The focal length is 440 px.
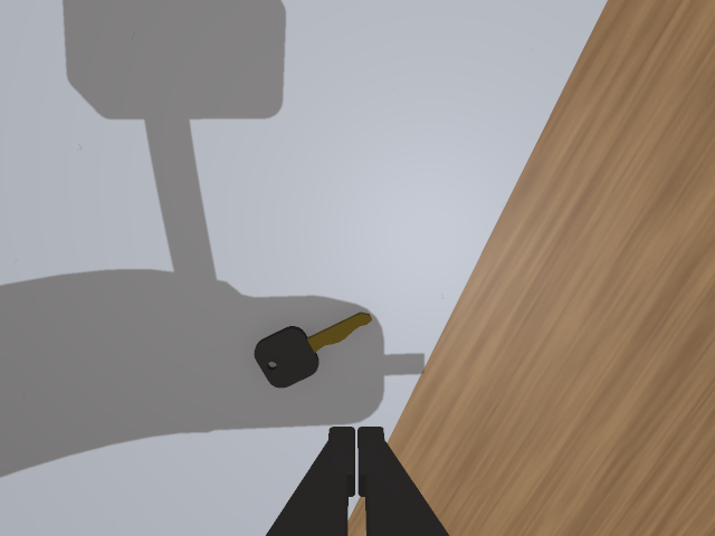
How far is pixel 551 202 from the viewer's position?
182 mm

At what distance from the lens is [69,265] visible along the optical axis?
17.6cm

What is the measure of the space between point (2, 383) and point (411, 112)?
0.204 metres

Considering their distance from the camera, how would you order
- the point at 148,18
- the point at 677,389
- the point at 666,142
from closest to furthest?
the point at 148,18
the point at 666,142
the point at 677,389

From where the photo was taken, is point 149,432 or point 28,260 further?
point 149,432

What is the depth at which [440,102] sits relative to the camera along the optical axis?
170 mm

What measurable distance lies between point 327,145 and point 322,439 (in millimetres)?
130

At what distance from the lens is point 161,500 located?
203 millimetres

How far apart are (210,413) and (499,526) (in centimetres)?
15.3

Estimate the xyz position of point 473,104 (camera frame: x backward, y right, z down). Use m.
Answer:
(-0.171, 0.045, -0.064)

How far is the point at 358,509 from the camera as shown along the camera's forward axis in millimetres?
211

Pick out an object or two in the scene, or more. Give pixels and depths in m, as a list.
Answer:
- key (299, 350): 0.186 m

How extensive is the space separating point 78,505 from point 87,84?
183mm

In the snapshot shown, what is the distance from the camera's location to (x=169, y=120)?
16.6cm

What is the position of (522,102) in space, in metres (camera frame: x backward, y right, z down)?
(-0.172, 0.065, -0.065)

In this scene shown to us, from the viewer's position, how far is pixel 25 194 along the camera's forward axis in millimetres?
169

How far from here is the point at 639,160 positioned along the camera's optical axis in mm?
180

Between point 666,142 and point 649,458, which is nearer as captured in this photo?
point 666,142
